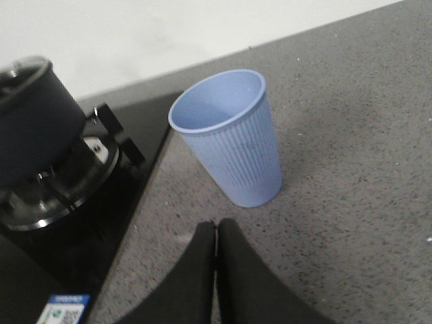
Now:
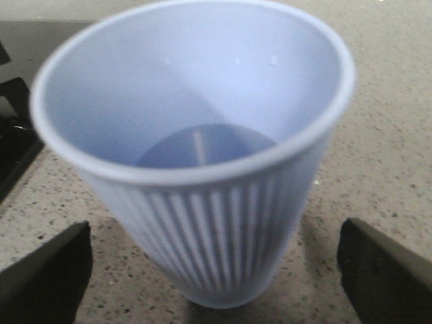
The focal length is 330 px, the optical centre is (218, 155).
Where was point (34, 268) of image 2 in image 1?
on the gripper
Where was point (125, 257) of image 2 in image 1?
[208, 197]
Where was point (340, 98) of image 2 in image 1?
[261, 94]
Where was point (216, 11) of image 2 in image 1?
[224, 75]
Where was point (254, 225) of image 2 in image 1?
[247, 141]
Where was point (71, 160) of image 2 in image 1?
[189, 128]
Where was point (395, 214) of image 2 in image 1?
[342, 149]
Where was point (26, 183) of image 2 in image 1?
[151, 180]
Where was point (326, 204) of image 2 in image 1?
[306, 153]
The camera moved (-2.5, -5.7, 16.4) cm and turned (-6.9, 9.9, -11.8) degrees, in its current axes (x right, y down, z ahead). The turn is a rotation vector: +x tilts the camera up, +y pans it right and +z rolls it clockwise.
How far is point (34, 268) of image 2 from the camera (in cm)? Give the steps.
In image 1: it moves with the camera, so can't triangulate
Estimated depth ≈ 8.3 cm
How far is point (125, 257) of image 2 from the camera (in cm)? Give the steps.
In image 1: (208, 197)
Lens distortion: small
Corrected for the turn = (208, 197) rotated by (6.9, -9.9, 11.8) degrees = (146, 149)
Disparity in y = 149 − 257 = -108 px
Pixels from centre = 149 − 155 = -6 px
Depth = (focal length × move down − pixels from centre × move ahead) ÷ disparity = (330 × (-5.7) − (-6) × 16.4) ÷ (-108) = (-1881 − (-98.4)) ÷ (-108) = -1782.6 ÷ (-108) = 16.5 cm
